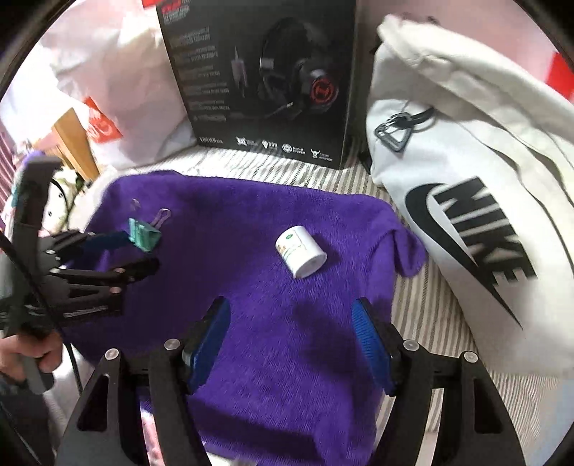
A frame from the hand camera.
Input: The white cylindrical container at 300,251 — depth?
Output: About 161mm.
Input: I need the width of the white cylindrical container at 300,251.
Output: About 28mm.
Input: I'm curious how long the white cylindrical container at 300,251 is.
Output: About 40mm.
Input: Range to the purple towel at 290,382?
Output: About 138mm.
